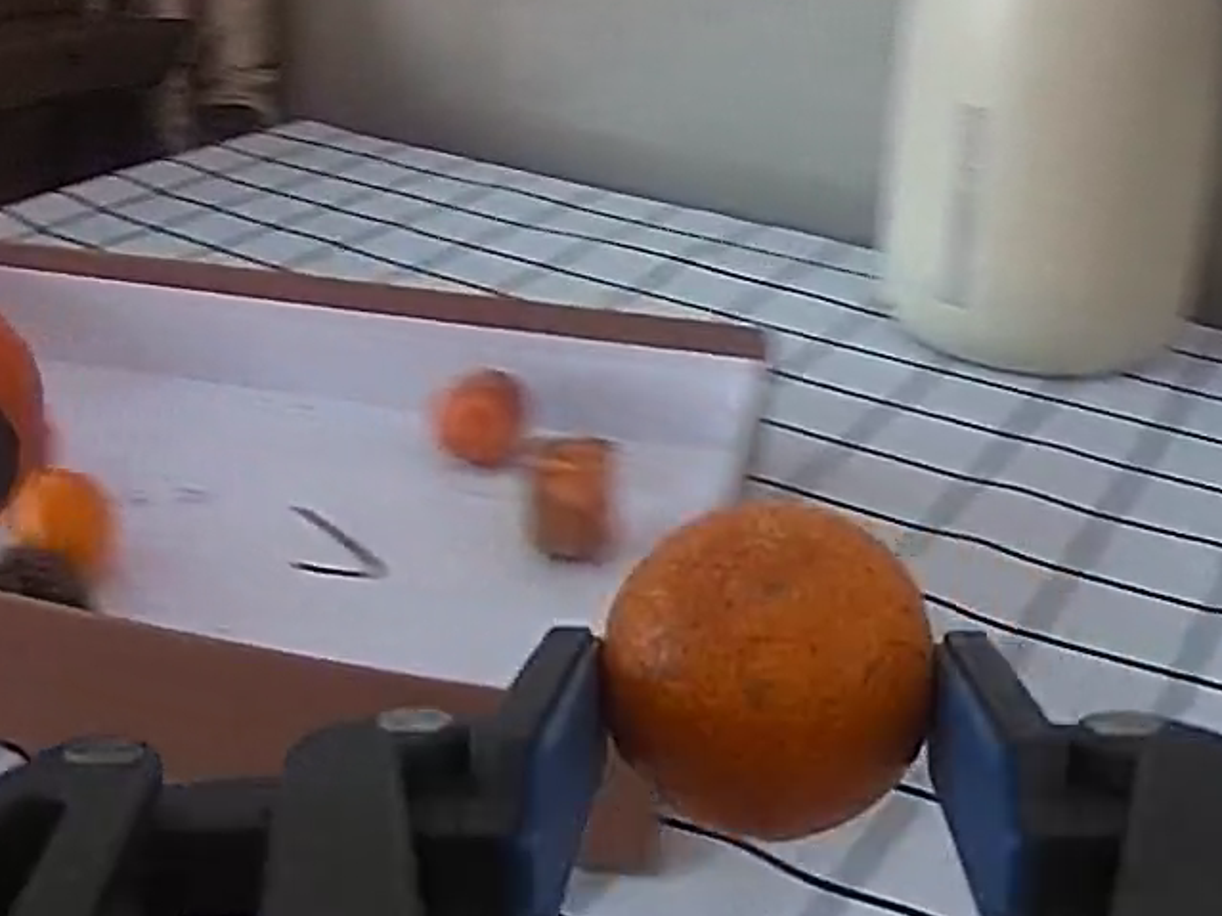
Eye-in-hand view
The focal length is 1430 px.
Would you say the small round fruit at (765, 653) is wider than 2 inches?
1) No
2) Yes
1

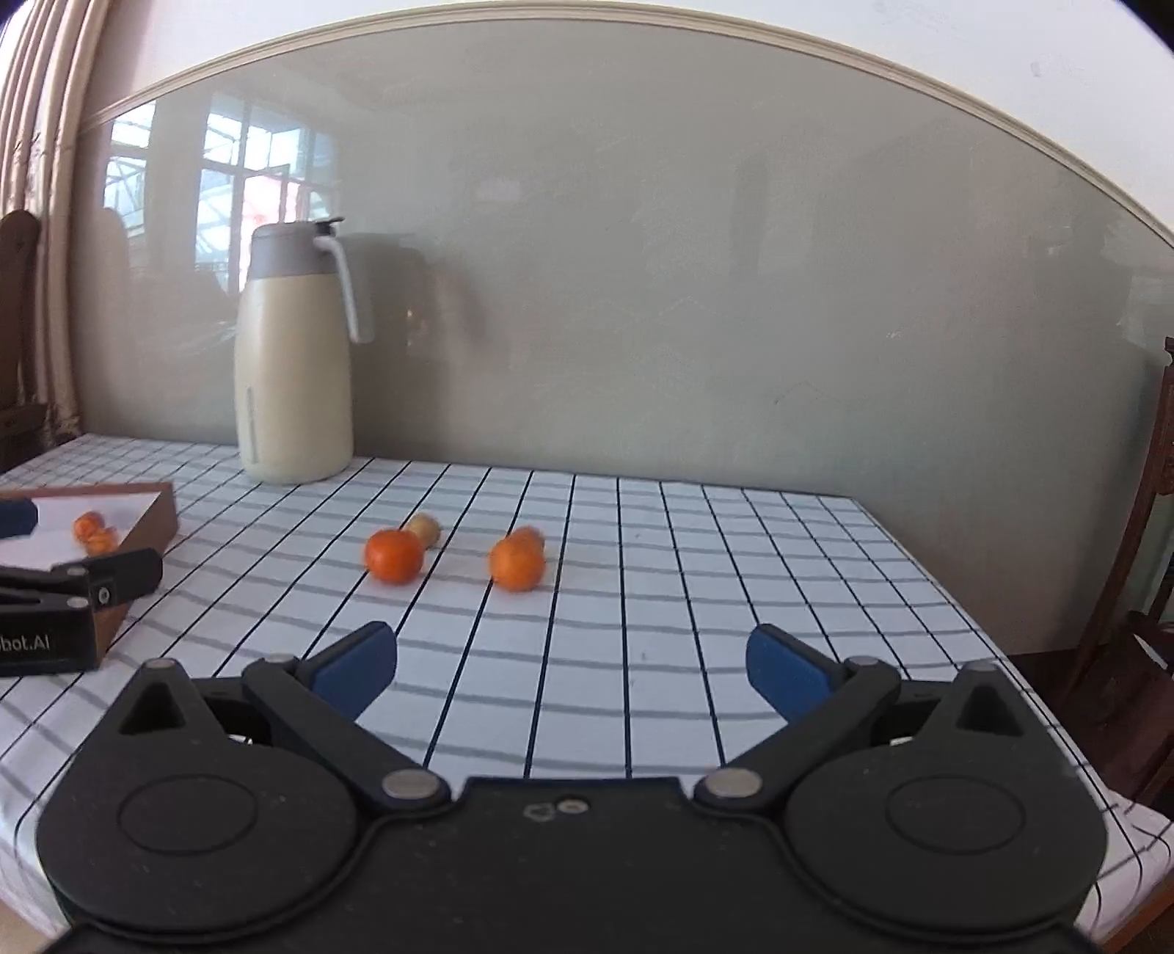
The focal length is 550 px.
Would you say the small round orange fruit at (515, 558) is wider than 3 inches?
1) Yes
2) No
2

